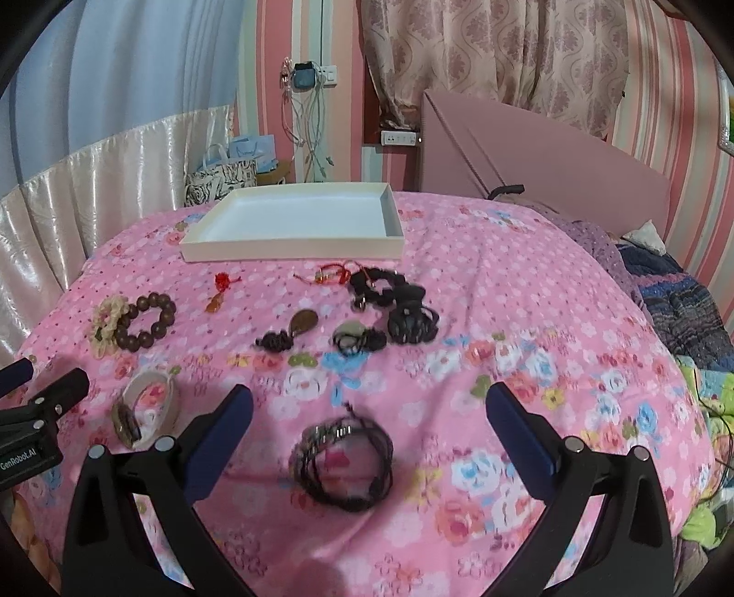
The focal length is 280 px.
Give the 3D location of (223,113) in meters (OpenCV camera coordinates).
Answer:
(-0.615, -0.799, 0.892)

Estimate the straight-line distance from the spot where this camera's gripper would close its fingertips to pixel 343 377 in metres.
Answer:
0.112

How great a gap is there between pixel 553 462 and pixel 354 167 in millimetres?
1257

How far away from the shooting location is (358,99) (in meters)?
0.942

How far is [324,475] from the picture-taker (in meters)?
0.167

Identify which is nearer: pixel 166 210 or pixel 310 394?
pixel 310 394

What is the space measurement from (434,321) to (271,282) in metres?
0.201

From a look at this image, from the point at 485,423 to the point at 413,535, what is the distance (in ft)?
0.344

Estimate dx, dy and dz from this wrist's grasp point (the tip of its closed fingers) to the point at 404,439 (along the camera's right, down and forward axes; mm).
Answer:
(26, 65, 61)

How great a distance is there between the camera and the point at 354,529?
13.6 cm

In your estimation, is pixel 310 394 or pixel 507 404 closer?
pixel 507 404

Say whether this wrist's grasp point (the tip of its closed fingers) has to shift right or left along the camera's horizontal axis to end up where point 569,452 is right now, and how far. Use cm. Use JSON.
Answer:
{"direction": "right", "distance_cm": 5.6}

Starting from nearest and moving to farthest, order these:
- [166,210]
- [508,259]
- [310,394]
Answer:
1. [310,394]
2. [508,259]
3. [166,210]

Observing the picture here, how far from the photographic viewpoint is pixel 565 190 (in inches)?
42.04

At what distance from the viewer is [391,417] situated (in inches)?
8.13

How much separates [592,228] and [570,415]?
1.018 metres

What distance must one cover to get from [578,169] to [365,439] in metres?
1.544

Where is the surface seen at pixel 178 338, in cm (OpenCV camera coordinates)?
(-20.7, 4.0, 25.8)

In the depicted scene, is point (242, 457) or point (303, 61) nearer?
point (242, 457)

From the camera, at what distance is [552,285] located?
1.124ft

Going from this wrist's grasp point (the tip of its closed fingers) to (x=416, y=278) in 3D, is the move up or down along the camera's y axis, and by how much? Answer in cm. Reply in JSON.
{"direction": "up", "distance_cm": 6.5}

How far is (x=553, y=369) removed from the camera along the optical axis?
236mm

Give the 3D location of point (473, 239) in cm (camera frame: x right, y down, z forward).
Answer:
(16.9, -9.9, 42.4)

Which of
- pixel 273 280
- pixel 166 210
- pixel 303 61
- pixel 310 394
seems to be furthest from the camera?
pixel 303 61

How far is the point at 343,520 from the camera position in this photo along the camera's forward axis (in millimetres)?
141

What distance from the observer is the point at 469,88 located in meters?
0.903

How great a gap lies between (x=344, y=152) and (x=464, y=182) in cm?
51.8
